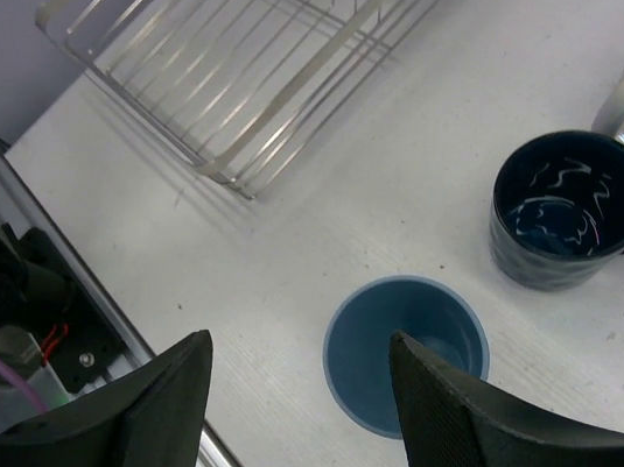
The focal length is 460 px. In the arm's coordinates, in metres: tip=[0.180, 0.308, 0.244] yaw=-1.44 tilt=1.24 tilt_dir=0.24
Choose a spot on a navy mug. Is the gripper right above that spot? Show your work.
Navy mug: pixel (574, 197)
Going straight down, the gripper lands at: (363, 380)
Error right in the image ≈ 0.147 m
Error up in the image ≈ 0.138 m
Image right, in the arm's axes = (cos(yaw), sin(yaw)) = (cos(-1.44), sin(-1.44)) = (0.130, -0.991)
Image up, in the arm's axes = (-sin(yaw), cos(yaw)) = (0.991, 0.130)
Move = error right × image right + error up × image up = 0.147 × (0.130, -0.991) + 0.138 × (0.991, 0.130) = (0.156, -0.128) m
Goal = tip + move = (0.180, 0.308) + (0.156, -0.128) = (0.336, 0.180) m
Distance to move = √(0.156² + (-0.128)²) = 0.202 m
Lined up (within 0.02 m)? 0.202 ≥ 0.02, so no
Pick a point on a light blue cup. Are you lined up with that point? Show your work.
Light blue cup: pixel (418, 306)
Going straight down, the gripper lands at: (363, 380)
Error right in the image ≈ 0.032 m
Error up in the image ≈ 0.039 m
Image right, in the arm's axes = (cos(yaw), sin(yaw)) = (cos(-1.44), sin(-1.44)) = (0.130, -0.991)
Image up, in the arm's axes = (-sin(yaw), cos(yaw)) = (0.991, 0.130)
Move = error right × image right + error up × image up = 0.032 × (0.130, -0.991) + 0.039 × (0.991, 0.130) = (0.043, -0.027) m
Goal = tip + move = (0.180, 0.308) + (0.043, -0.027) = (0.223, 0.281) m
Distance to move = √(0.043² + (-0.027)²) = 0.051 m
Lined up (within 0.02 m)? 0.051 ≥ 0.02, so no
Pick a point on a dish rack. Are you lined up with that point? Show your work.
Dish rack: pixel (237, 75)
Going straight down, the gripper lands at: (363, 380)
Error right in the image ≈ -0.144 m
Error up in the image ≈ 0.350 m
Image right, in the arm's axes = (cos(yaw), sin(yaw)) = (cos(-1.44), sin(-1.44)) = (0.130, -0.991)
Image up, in the arm's axes = (-sin(yaw), cos(yaw)) = (0.991, 0.130)
Move = error right × image right + error up × image up = -0.144 × (0.130, -0.991) + 0.350 × (0.991, 0.130) = (0.328, 0.188) m
Goal = tip + move = (0.180, 0.308) + (0.328, 0.188) = (0.508, 0.496) m
Distance to move = √(0.328² + 0.188²) = 0.378 m
Lined up (within 0.02 m)? 0.378 ≥ 0.02, so no
